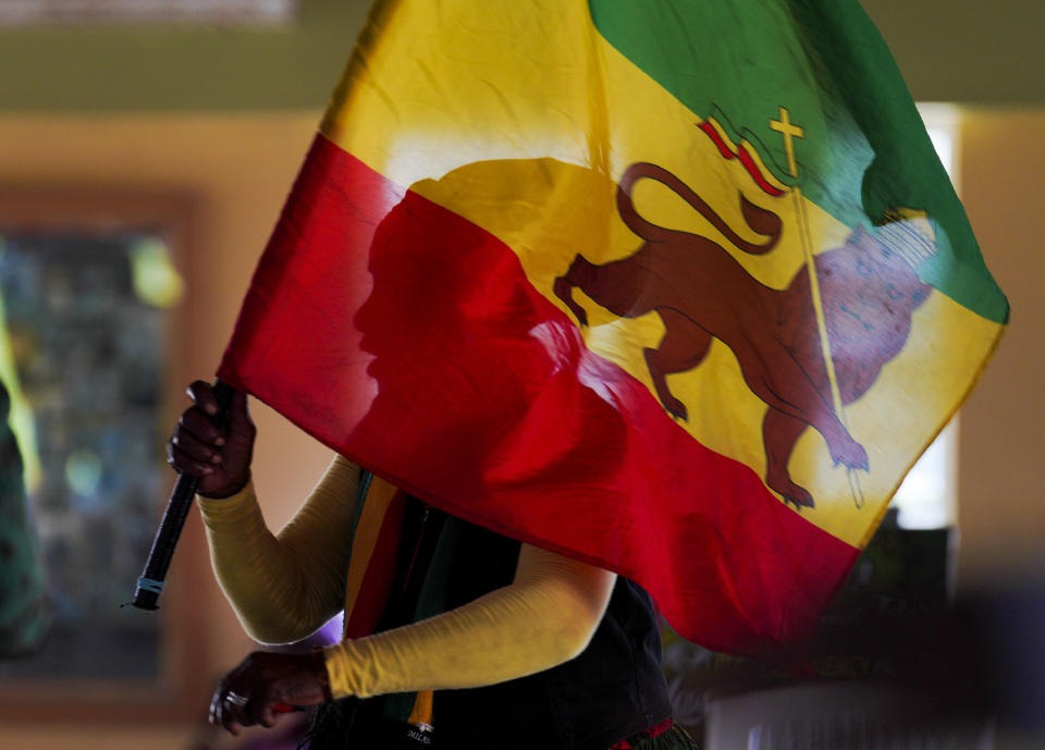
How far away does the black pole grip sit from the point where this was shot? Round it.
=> I'd say 1.6 meters.
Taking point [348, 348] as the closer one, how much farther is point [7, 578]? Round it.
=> It's 0.4 meters deeper.
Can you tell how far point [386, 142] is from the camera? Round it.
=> Looks like 1.7 meters.
